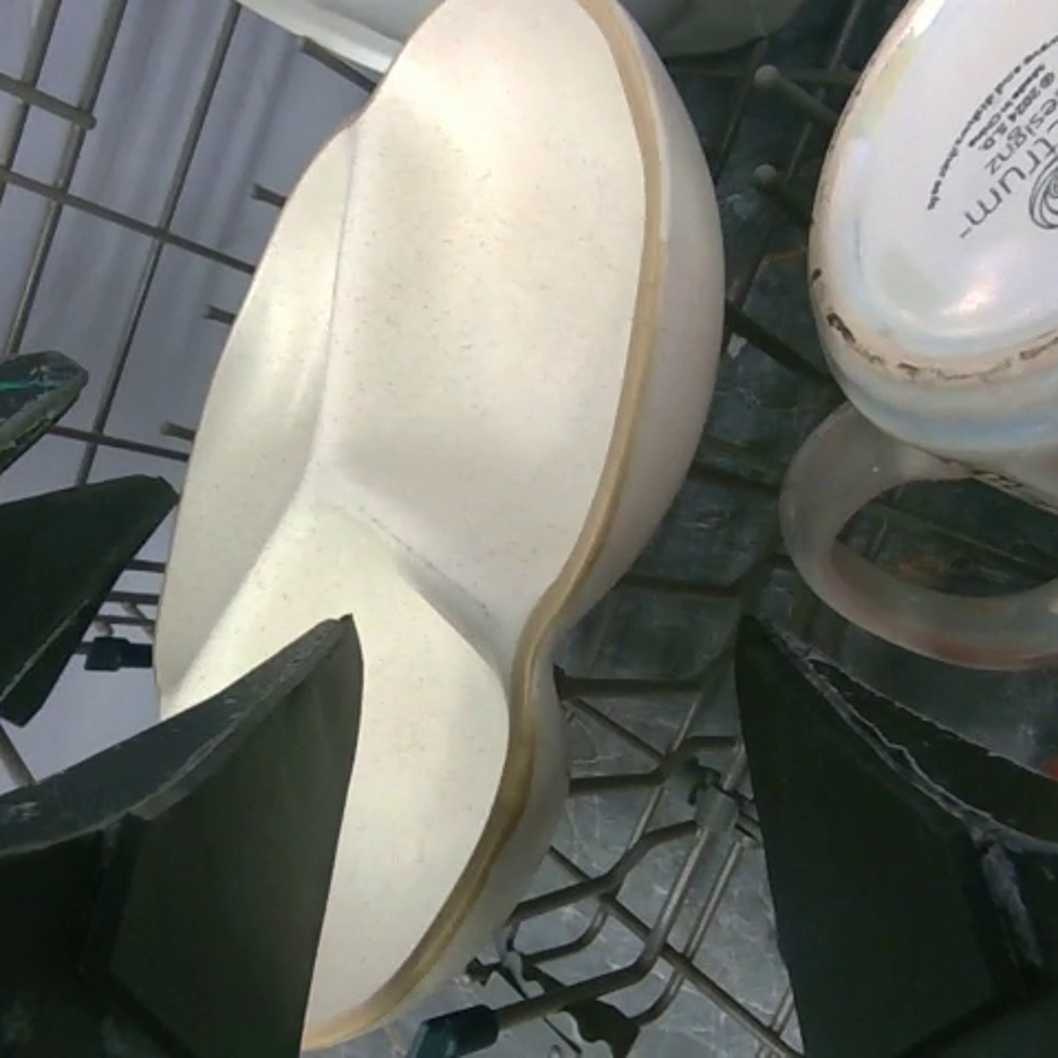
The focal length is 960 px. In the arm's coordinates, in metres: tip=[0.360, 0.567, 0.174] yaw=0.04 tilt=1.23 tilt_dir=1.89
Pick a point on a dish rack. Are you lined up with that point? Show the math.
Dish rack: pixel (629, 968)
Where the gripper would land, going straight down: (546, 639)
Error right in the picture ~ -0.076 m, ignoring height (the point only appears right of the landing spot because of the viewpoint)
Error up in the picture ~ -0.077 m
Picture right, in the arm's axes = (cos(yaw), sin(yaw)) = (cos(0.04), sin(0.04)) = (0.999, 0.040)
Picture up, in the arm's axes = (-sin(yaw), cos(yaw)) = (-0.040, 0.999)
Move = error right * picture right + error up * picture up = -0.076 * (0.999, 0.040) + (-0.077) * (-0.040, 0.999) = (-0.073, -0.080) m
Target = tip + move = (0.360, 0.567) + (-0.073, -0.080) = (0.287, 0.487) m
Length of the move = sqrt((-0.073)**2 + (-0.080)**2) = 0.108 m
Lined up (within 0.02 m)? 0.108 >= 0.02, so no
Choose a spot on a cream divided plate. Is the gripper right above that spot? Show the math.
Cream divided plate: pixel (461, 397)
Where the gripper would land, going straight down: (546, 639)
Error right in the picture ~ -0.018 m
Error up in the picture ~ 0.045 m
Picture right, in the arm's axes = (cos(yaw), sin(yaw)) = (cos(0.04), sin(0.04)) = (0.999, 0.040)
Picture up, in the arm's axes = (-sin(yaw), cos(yaw)) = (-0.040, 0.999)
Move = error right * picture right + error up * picture up = -0.018 * (0.999, 0.040) + 0.045 * (-0.040, 0.999) = (-0.020, 0.044) m
Target = tip + move = (0.360, 0.567) + (-0.020, 0.044) = (0.340, 0.611) m
Length of the move = sqrt((-0.020)**2 + 0.044**2) = 0.048 m
Lined up (within 0.02 m)? 0.048 >= 0.02, so no
